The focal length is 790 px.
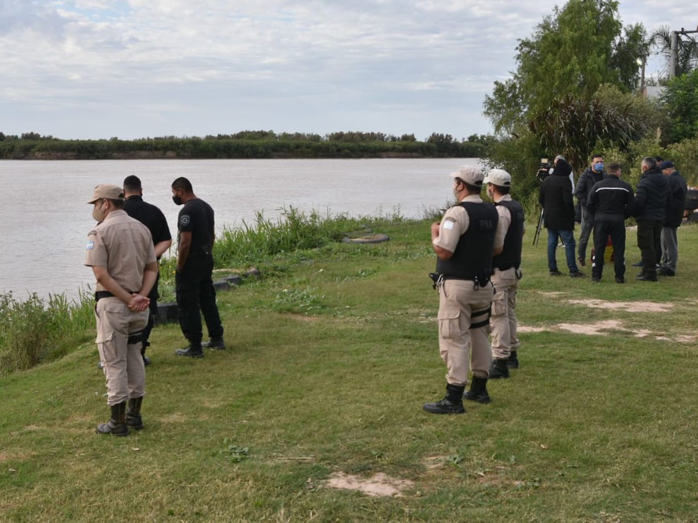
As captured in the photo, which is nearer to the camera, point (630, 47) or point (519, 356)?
point (519, 356)

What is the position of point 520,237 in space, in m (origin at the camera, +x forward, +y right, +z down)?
(7.19, 1.57, -0.22)

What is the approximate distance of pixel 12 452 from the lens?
540 cm

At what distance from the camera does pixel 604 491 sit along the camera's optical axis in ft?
15.0

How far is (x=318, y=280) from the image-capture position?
521 inches

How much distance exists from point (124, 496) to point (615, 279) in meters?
9.34

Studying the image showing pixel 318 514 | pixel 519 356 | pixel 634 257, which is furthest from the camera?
pixel 634 257

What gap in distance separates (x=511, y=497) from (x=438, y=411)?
4.87ft

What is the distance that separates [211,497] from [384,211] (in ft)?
102

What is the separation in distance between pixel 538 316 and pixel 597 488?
5.27m

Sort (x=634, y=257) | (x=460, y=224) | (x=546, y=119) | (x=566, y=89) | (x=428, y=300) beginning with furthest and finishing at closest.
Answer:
(x=566, y=89) > (x=546, y=119) > (x=634, y=257) > (x=428, y=300) > (x=460, y=224)

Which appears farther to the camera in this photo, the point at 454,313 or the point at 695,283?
the point at 695,283

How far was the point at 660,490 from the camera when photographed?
461 cm

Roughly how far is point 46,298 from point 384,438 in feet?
40.9

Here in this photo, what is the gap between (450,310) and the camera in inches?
230

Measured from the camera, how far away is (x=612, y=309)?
399 inches

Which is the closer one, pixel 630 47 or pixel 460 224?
pixel 460 224

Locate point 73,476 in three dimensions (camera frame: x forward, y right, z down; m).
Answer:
(4.91, -1.73, 1.35)

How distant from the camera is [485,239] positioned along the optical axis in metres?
5.80

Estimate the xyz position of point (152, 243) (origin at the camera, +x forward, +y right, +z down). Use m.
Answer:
(5.97, -1.49, -0.13)

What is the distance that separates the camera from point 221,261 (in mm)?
17652

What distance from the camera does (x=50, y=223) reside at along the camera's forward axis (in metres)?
32.2

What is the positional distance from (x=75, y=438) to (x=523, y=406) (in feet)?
11.2
